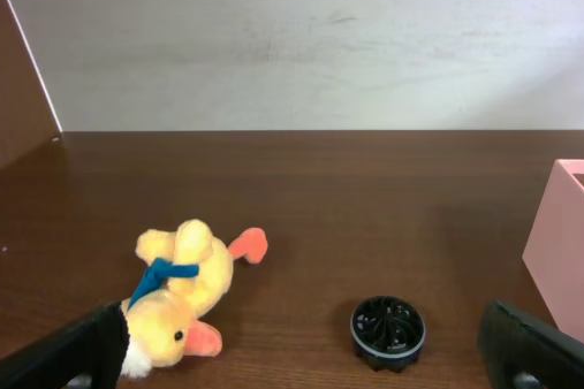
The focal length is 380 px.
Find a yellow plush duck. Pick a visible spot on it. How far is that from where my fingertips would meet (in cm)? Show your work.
Where the fingertips would meet: pixel (302, 323), depth ≈ 9.5 cm
Yellow plush duck: pixel (187, 257), depth ≈ 27.6 cm
Forward = object depth - fingertip depth = 27.6 - 9.5 = 18.1 cm
Right of the fingertips ≈ -8.7 cm
Down from the fingertips ≈ 1.5 cm
Total distance = sqrt(forward^2 + right^2 + down^2) = sqrt(18.1^2 + (-8.7)^2 + 1.5^2) = 20.1 cm
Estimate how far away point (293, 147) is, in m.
0.577
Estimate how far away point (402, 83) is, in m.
0.574
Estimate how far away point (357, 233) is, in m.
0.392
